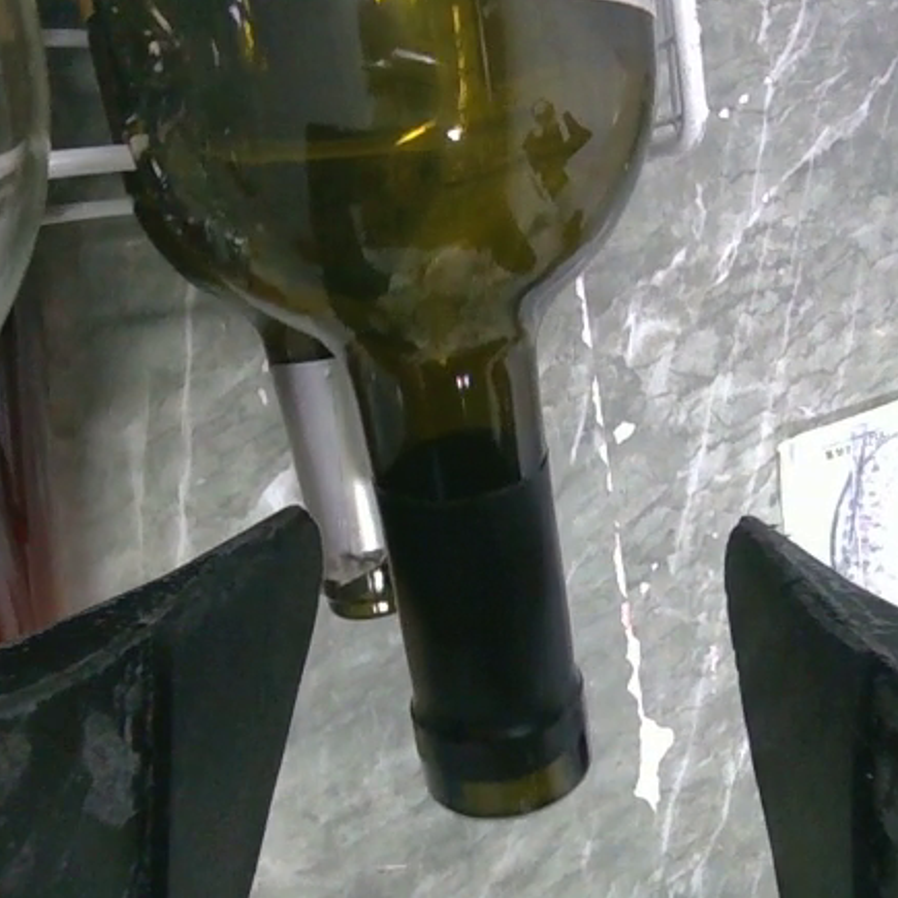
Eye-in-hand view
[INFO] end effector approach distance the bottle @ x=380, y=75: 12 millimeters
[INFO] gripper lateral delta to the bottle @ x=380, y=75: 14 millimeters to the left
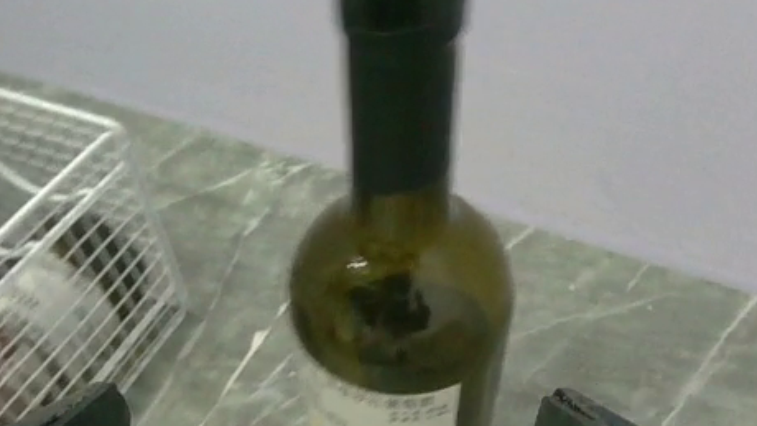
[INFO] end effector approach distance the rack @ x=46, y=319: 158 millimeters
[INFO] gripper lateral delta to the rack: 159 millimeters to the left
